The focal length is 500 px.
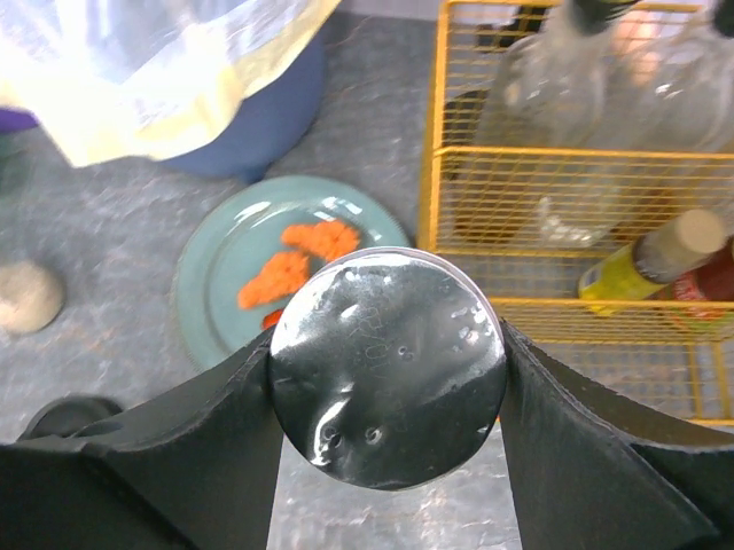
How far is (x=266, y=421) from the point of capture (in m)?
0.116

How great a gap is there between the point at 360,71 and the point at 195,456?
0.526 metres

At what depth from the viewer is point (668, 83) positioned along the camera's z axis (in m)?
0.250

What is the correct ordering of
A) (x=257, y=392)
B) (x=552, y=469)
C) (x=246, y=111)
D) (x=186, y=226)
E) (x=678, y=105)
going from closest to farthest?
(x=552, y=469) < (x=257, y=392) < (x=678, y=105) < (x=246, y=111) < (x=186, y=226)

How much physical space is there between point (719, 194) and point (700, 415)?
212 mm

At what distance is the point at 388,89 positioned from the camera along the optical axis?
0.531 meters

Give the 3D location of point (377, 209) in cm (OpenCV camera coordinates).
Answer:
(1.1, -6.2, 46.6)

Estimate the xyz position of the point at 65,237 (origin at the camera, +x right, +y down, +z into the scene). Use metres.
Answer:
(-0.291, -0.036, 0.496)

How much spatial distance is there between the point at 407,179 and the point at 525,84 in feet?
0.824

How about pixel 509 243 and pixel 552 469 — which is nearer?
pixel 552 469

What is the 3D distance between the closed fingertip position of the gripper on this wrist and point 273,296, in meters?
0.306

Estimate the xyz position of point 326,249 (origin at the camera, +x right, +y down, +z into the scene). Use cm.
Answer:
(-3.5, -2.3, 44.3)

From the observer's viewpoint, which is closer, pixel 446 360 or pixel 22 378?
pixel 446 360

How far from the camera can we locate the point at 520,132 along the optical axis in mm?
271

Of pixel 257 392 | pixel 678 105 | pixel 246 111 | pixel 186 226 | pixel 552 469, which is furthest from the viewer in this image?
pixel 186 226

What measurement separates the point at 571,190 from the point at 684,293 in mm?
126

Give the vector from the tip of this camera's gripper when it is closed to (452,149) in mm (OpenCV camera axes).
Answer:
(42, -90, 133)

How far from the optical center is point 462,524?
0.403 m

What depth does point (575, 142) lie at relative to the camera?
0.278 m

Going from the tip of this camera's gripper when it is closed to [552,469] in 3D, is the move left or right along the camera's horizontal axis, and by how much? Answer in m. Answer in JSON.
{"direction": "right", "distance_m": 0.026}

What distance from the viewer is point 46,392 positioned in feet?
1.485

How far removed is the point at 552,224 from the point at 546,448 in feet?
1.051

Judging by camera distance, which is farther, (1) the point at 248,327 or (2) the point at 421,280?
(1) the point at 248,327

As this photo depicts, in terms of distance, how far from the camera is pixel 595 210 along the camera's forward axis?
1.155 feet

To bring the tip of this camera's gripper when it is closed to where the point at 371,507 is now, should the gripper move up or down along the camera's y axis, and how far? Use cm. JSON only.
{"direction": "down", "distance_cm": 17.6}

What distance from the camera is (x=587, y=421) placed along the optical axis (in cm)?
7.4

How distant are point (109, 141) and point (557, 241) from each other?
0.340 metres
